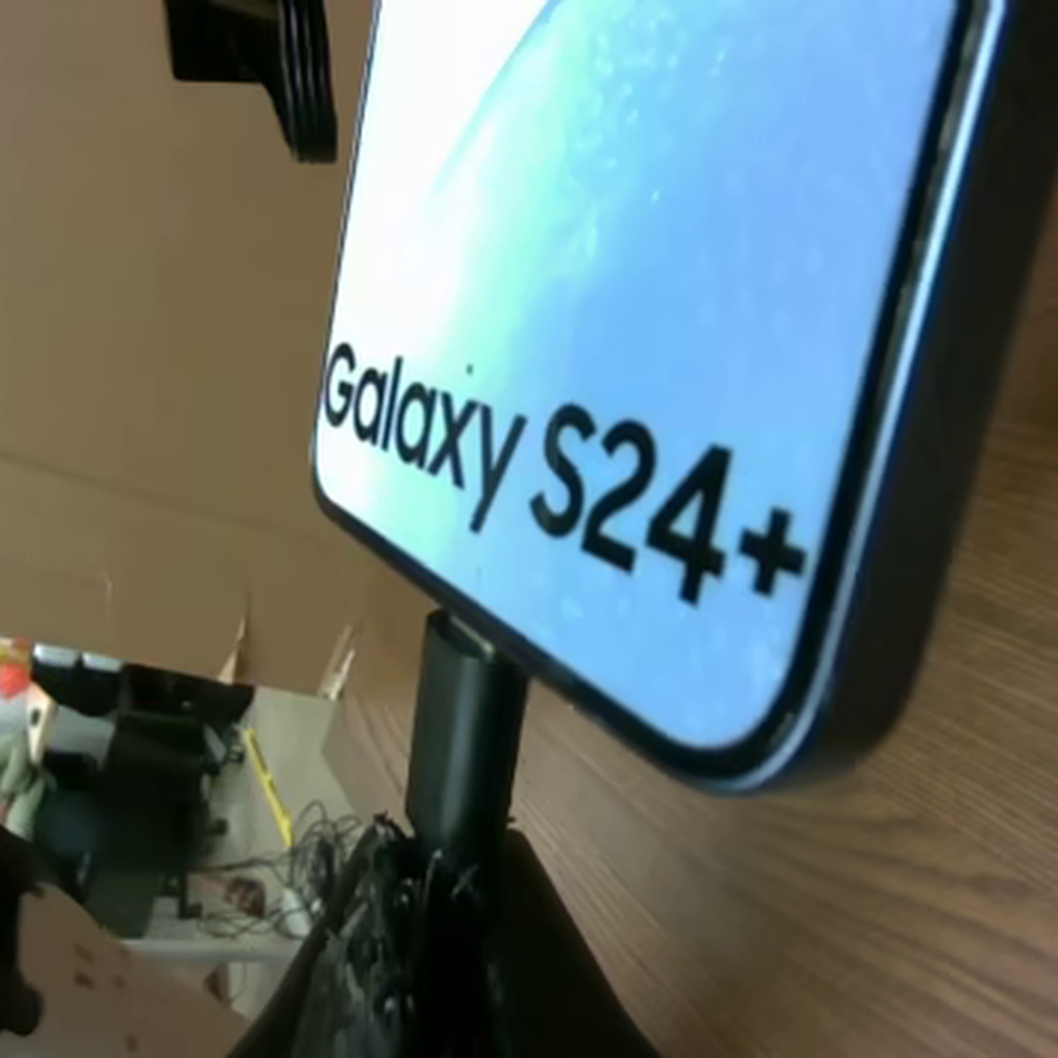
### how long the charger in real life
0.02 m

### How much distance separates the camera from the charger?
0.08 m

